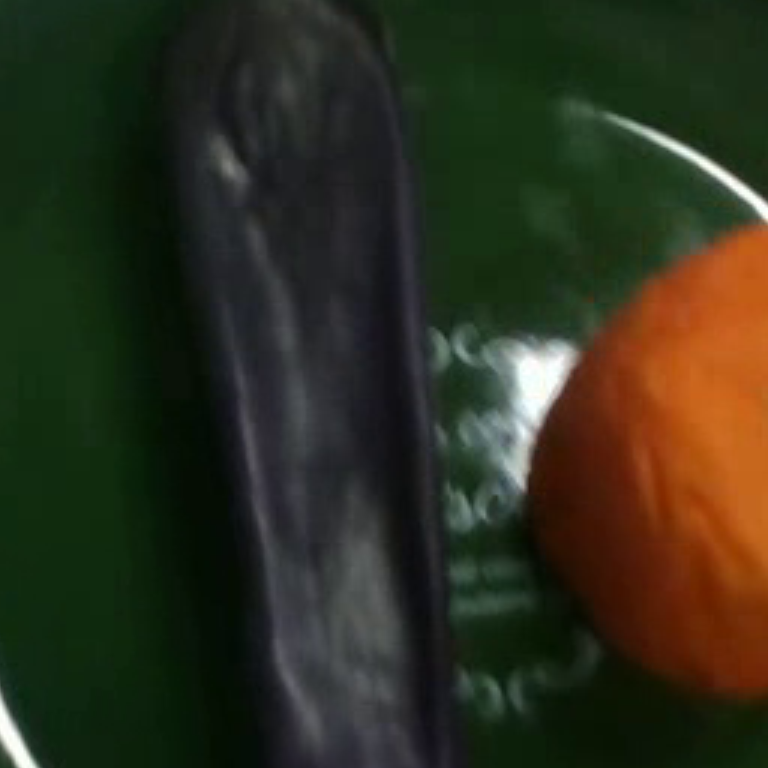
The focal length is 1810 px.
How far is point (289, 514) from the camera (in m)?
0.27
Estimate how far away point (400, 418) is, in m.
0.27
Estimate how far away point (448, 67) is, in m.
0.31
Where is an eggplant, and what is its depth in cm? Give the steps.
Position in the image: (292, 181)
Opposite edges: (244, 611), (445, 593)
Size in the image = sqrt((445 - 244)^2 + (611 - 593)^2) = 202 px
Real size: about 2.9 cm
Depth = focal length * real size / size in the image = 1810 * 2.9 / 202 = 26.0 cm
